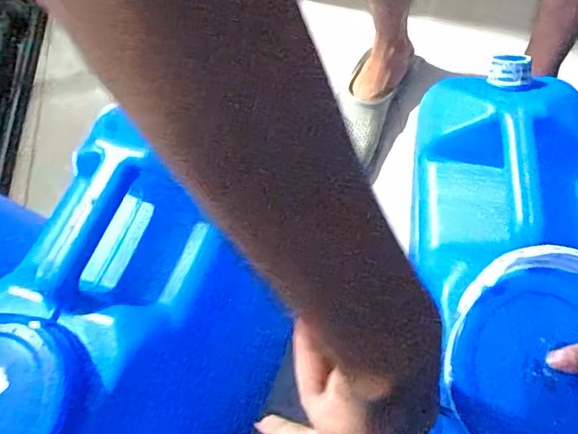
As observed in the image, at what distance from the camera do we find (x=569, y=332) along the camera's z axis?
0.358 m

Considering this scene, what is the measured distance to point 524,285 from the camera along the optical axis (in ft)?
1.241

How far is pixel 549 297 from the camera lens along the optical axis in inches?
14.61

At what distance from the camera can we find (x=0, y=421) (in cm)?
43.0

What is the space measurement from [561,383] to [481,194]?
16.4cm

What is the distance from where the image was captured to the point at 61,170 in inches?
40.53

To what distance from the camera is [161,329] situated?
49.2 cm

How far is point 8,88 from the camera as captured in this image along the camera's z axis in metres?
1.018

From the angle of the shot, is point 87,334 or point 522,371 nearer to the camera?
point 522,371

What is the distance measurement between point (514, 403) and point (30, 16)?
3.391ft

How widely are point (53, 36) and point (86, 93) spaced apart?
0.412 ft

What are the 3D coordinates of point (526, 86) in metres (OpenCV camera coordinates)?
(0.200, -0.109, 0.423)

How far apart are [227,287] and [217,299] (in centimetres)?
1.4

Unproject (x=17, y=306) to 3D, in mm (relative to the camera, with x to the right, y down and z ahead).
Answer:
(-192, 60, 488)

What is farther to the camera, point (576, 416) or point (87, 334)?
point (87, 334)

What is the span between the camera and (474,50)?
1.284 m

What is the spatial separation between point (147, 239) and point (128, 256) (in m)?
0.020

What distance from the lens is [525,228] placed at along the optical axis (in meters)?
0.380

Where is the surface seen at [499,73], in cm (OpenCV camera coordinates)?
(17.9, -12.1, 42.9)

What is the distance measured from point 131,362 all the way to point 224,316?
0.104 metres
